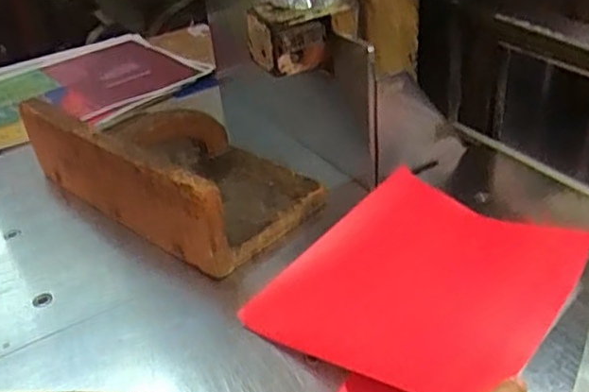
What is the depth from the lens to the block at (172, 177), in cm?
70.7
